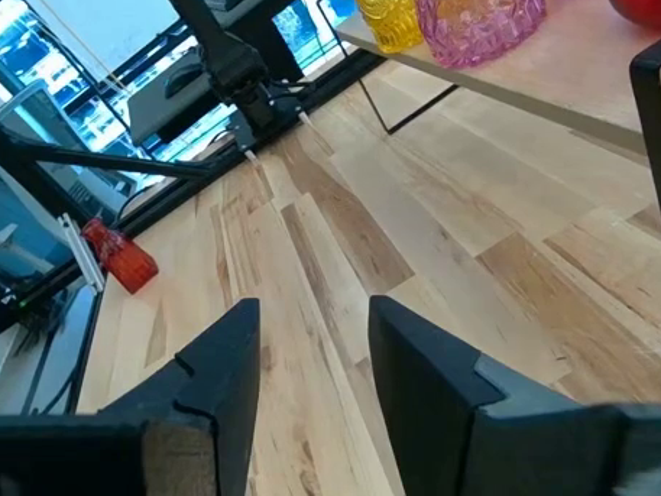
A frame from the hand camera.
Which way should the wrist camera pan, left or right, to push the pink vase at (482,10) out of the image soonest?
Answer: left
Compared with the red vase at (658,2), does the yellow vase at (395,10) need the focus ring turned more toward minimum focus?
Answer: no
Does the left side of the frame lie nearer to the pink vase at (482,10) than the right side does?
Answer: no
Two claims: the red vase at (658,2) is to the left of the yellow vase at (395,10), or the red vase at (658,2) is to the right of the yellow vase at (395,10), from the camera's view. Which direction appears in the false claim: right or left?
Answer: left
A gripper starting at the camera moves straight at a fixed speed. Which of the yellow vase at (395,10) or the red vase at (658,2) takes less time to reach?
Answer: the red vase
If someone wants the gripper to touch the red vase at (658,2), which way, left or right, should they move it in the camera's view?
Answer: right
